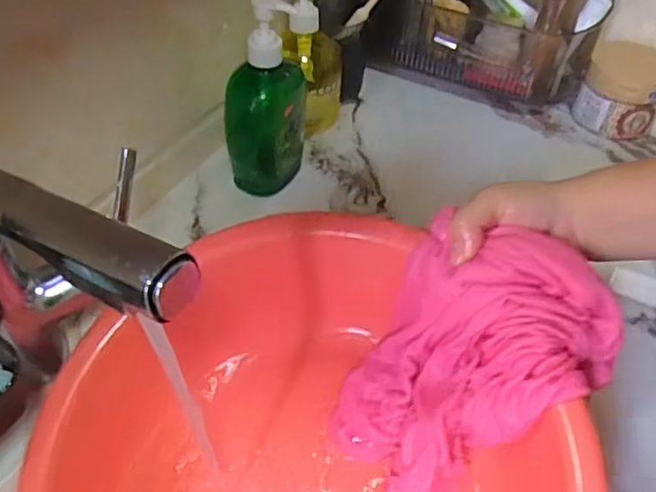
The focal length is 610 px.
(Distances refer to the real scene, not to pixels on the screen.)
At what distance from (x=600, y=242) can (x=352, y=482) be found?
0.25 m

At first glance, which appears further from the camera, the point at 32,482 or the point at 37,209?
the point at 32,482

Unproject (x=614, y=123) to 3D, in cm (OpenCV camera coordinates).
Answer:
(33.0, -14.2, 70.5)

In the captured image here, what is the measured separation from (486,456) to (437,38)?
0.48m

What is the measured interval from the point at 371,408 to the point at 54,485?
23.0 cm

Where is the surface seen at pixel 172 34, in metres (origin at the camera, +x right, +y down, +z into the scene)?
(-0.145, -0.198, 0.572)

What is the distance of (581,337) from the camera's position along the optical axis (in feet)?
1.27

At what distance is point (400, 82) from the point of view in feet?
2.64

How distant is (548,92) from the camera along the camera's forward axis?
70.1 centimetres

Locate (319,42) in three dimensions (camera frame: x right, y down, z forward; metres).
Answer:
(-0.010, -0.224, 0.671)

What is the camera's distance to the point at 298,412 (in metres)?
0.53

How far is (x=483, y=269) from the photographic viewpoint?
40.0 centimetres

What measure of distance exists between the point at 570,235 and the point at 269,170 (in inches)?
12.00

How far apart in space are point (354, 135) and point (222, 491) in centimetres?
41.3

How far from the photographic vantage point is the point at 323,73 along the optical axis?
71.3cm

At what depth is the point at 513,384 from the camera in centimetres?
38.8

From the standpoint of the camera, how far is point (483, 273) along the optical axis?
399mm

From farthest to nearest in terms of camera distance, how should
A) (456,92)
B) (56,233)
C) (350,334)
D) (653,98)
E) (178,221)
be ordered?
1. (456,92)
2. (653,98)
3. (178,221)
4. (350,334)
5. (56,233)

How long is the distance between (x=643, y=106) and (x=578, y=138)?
0.07m

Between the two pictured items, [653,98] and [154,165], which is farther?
[653,98]

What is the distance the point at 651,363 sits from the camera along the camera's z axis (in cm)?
51.1

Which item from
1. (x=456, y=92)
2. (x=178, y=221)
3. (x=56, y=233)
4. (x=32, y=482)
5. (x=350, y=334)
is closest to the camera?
(x=56, y=233)
